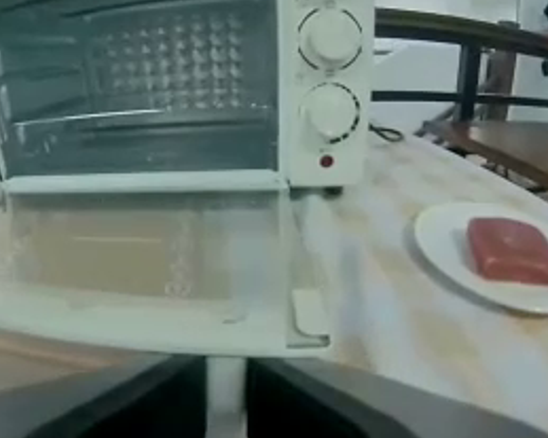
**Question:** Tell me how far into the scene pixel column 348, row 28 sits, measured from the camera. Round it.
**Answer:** Roughly 23 centimeters

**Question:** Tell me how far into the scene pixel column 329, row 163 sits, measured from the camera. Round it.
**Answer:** Roughly 29 centimeters

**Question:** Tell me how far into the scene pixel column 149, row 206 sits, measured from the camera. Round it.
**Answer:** Roughly 30 centimeters

